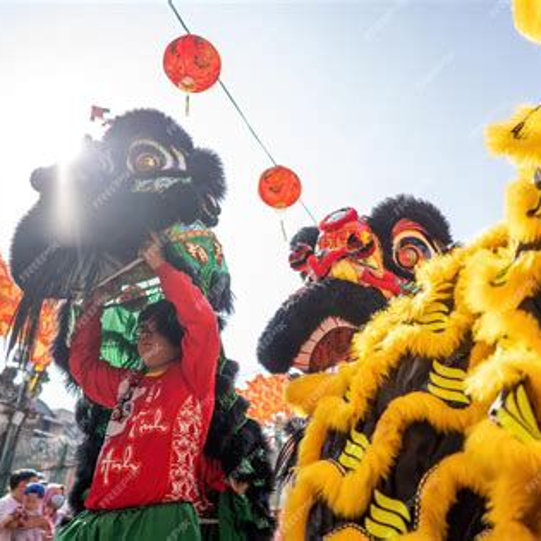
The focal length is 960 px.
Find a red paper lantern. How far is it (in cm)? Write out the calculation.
Position in the image: (193, 64)
Edges: (170, 43), (215, 83)
Size in the image = √((215 - 170)² + (83 - 43)²) = 60 px
True size ≈ 30.0 cm
Distance from the camera = focal length × true size / size in the image = 960 × 30.0 / 60 = 480.0 cm
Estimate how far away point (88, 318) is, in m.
3.357
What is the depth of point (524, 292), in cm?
222.0
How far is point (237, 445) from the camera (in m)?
3.337
